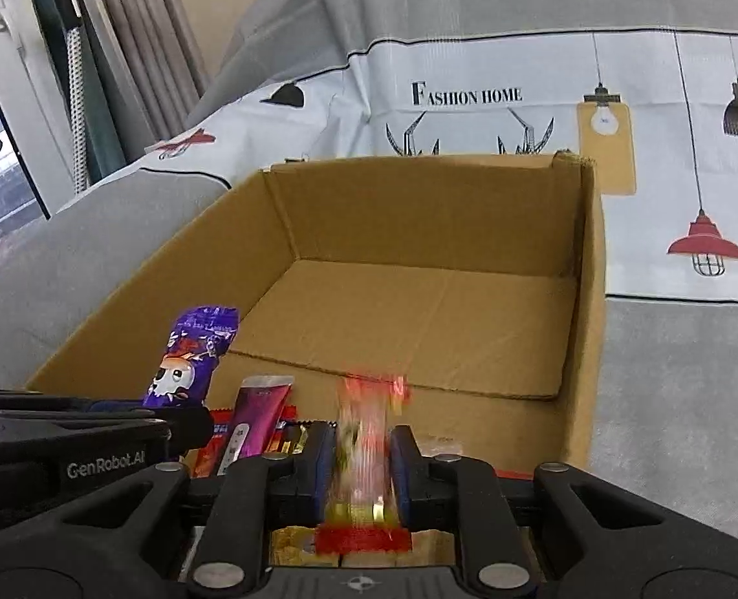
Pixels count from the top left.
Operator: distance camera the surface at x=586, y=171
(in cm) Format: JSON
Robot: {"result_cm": 29.8}
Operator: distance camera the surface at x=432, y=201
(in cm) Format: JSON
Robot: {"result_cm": 37.4}
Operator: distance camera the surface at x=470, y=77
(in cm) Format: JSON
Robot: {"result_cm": 50.8}
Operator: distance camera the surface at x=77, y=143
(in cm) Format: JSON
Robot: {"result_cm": 66.2}
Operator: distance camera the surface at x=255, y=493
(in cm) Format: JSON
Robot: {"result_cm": 7.9}
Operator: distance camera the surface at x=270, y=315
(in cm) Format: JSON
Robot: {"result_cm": 40.8}
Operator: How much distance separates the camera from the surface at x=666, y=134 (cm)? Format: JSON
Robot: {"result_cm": 41.4}
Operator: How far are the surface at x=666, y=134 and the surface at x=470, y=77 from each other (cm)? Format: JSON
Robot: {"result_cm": 22.8}
